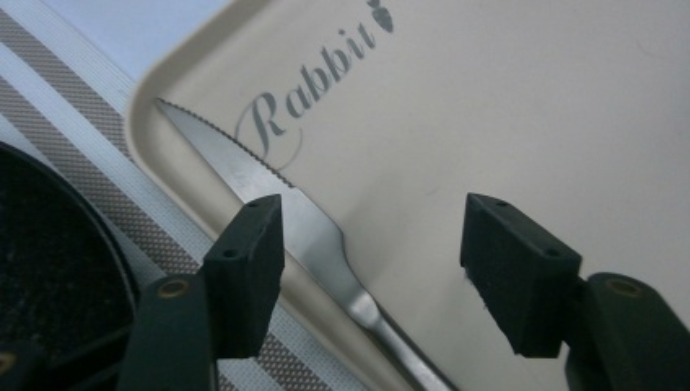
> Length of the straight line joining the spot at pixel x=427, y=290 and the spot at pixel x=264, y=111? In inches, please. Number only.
4.0
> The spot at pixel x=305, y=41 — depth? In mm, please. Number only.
165
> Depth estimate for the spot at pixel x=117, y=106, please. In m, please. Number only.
0.157
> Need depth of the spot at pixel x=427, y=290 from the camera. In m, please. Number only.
0.140
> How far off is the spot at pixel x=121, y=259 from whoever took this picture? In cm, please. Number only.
11.9
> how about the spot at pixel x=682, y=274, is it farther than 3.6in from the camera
yes
